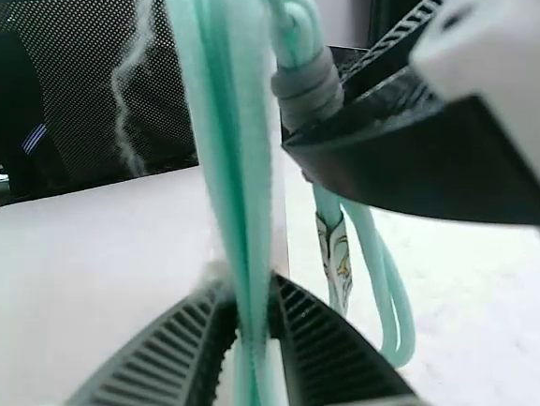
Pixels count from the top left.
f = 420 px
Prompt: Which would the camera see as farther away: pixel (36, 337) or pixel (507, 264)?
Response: pixel (507, 264)

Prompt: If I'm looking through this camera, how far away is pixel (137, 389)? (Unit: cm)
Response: approx. 8.9 cm

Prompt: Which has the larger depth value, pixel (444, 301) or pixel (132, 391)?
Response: pixel (444, 301)

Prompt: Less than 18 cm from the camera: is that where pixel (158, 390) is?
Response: yes

